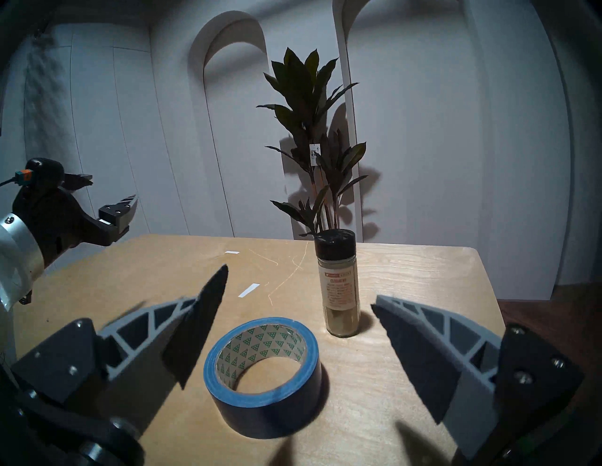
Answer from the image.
Along the depth axis, the surface at <205, 177> lies beyond the surface at <235, 444> by 1867 mm.
Depth-wise, the surface at <441, 113> exceeds the surface at <284, 377> by 1051 mm.
Seen from the camera, the surface at <344, 284> lies at a depth of 230 mm.
